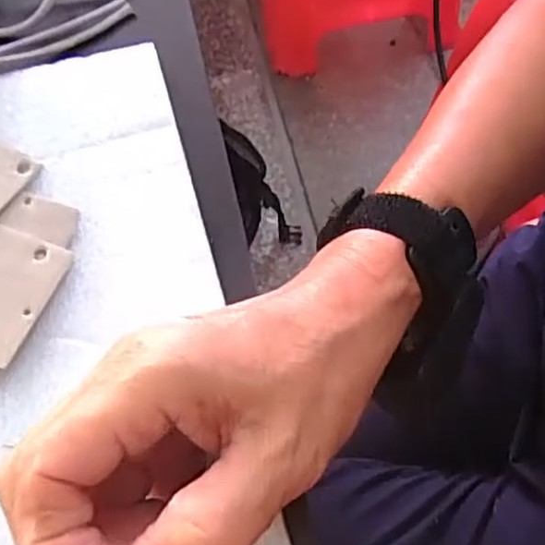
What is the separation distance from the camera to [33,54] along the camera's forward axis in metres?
0.328

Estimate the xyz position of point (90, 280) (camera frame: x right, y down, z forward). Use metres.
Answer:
(-0.072, 0.002, 0.286)

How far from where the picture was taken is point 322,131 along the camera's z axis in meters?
1.146

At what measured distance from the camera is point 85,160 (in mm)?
305

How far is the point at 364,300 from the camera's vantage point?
0.741 feet

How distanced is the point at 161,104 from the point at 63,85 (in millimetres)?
46

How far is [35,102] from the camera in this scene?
316mm

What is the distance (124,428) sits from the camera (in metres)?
0.192

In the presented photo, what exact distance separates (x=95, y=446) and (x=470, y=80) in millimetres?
216

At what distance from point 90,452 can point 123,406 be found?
1.4cm

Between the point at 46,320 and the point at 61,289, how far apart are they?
0.013 metres

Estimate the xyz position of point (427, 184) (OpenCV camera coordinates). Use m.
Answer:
(0.062, -0.036, 0.258)

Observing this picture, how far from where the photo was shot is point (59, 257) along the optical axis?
28.6 cm

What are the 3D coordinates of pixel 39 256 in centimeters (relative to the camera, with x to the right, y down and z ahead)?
(-9.1, -0.8, 28.7)

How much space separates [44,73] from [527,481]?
1.169ft

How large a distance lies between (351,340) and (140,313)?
0.103 m

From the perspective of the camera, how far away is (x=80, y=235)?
0.961 feet

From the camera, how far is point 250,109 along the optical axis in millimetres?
1198
